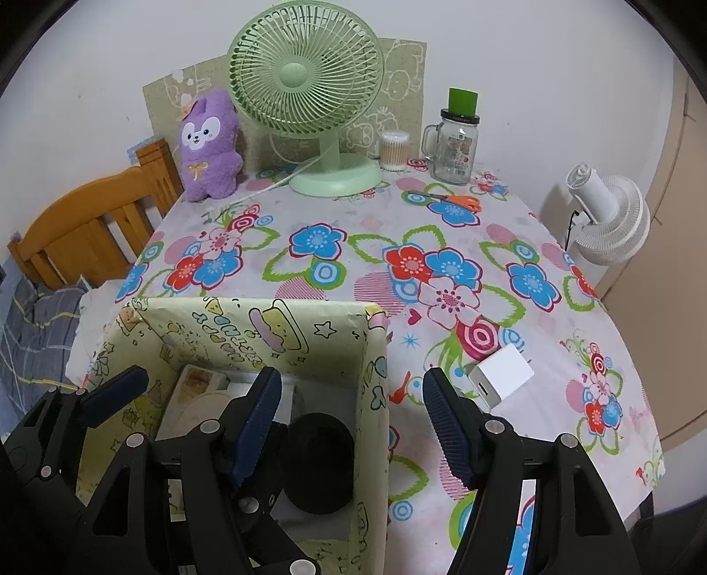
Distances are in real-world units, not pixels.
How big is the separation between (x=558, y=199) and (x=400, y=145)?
1.926 feet

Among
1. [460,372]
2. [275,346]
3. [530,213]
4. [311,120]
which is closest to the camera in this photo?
[275,346]

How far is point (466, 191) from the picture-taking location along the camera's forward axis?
440 millimetres

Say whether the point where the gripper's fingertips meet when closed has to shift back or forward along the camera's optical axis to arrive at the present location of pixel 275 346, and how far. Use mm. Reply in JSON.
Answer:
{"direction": "forward", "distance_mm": 48}

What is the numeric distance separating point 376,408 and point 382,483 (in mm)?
34

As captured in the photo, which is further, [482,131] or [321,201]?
[482,131]

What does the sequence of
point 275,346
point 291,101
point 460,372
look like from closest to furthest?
1. point 275,346
2. point 460,372
3. point 291,101

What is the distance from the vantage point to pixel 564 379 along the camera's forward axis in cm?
20.6

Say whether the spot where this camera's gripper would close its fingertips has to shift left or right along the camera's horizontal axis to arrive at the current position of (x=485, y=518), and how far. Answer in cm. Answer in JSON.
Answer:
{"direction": "right", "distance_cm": 2.8}

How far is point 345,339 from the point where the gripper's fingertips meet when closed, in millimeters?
43

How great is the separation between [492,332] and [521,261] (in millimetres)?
142

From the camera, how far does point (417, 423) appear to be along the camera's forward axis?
19.7 centimetres

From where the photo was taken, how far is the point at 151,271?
329mm

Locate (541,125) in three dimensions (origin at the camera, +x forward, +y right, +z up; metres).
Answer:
(0.455, 0.485, 0.452)

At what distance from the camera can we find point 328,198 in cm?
42.2

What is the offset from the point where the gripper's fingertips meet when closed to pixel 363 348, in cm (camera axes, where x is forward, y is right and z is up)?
(4.7, 0.7, 0.7)

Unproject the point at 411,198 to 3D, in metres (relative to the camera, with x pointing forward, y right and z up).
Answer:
(0.416, 0.098, 0.171)

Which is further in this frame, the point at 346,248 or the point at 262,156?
the point at 262,156

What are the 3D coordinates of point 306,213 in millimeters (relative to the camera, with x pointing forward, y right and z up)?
(393, -67, 136)

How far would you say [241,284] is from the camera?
11.89 inches

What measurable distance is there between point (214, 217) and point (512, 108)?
69.1 centimetres

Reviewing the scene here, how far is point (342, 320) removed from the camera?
0.157 m

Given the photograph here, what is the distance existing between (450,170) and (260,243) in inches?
13.96

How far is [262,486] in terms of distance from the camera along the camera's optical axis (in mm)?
67

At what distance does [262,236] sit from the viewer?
0.359m

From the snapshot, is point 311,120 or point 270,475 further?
point 311,120

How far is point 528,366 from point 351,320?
0.539 feet
